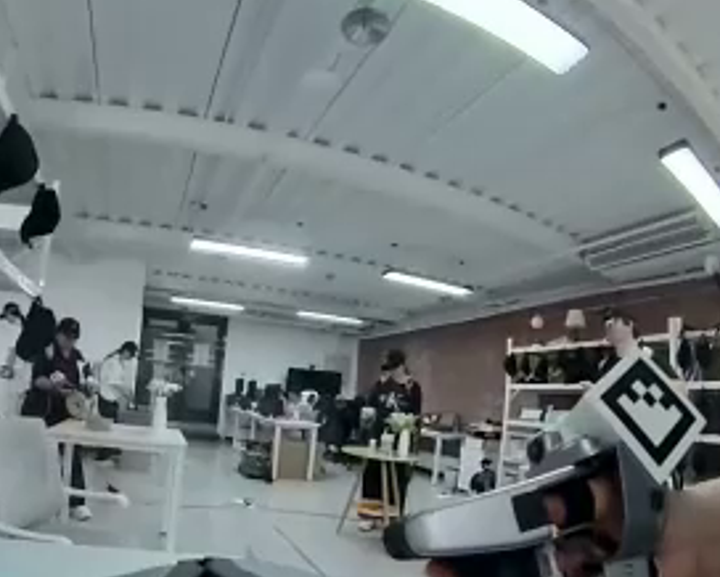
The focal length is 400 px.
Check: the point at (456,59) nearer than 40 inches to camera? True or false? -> False.
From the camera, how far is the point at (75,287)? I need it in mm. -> The camera is 4060 millimeters from the point at (75,287).
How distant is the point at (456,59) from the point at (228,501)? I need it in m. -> I'd say 3.836 meters.
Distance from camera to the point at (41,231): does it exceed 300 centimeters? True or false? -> False.
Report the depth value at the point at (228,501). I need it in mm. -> That's 3303 millimeters.
